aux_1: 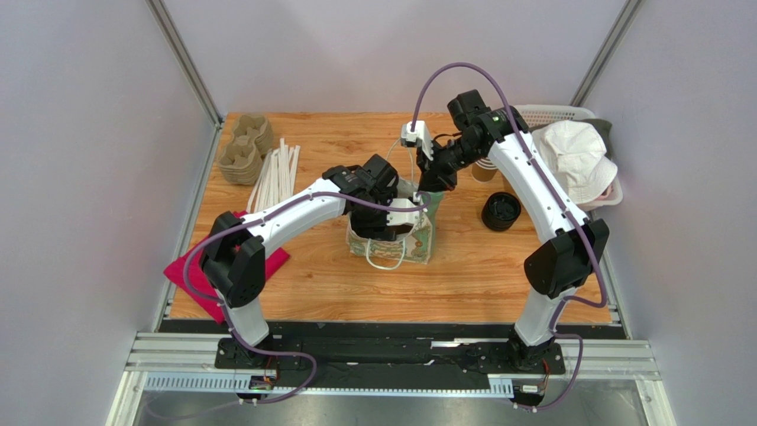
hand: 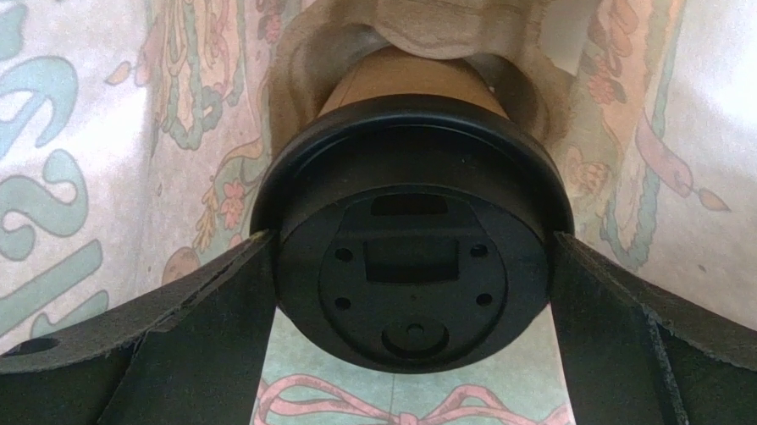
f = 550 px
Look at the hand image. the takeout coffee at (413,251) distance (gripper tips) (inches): 0.7
